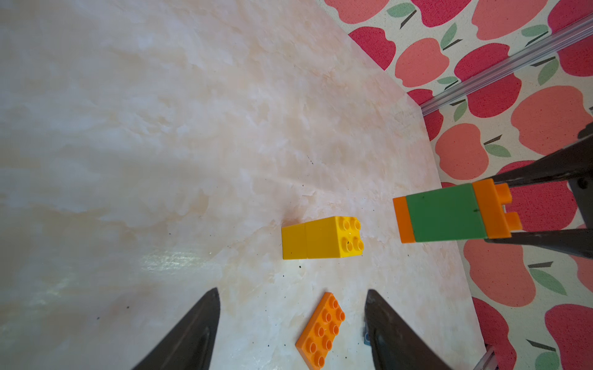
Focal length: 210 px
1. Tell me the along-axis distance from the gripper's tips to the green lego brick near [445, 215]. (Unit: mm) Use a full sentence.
Along where the gripper points, the separation between its tips and the green lego brick near [445, 215] is 49 mm.
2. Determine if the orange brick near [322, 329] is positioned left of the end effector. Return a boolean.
false
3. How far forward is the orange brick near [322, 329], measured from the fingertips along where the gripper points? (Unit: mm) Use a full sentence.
Depth-wise, along the approach, the orange brick near [322, 329] lies in front of the fingers by 63 mm.
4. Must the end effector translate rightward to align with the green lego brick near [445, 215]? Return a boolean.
true
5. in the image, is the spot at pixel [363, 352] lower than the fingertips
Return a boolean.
True.
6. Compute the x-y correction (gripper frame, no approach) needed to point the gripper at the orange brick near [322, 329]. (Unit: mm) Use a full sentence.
To center the orange brick near [322, 329] on the tool axis, the gripper moves 31 mm right and 136 mm down.
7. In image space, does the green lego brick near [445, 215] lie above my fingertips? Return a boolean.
True.
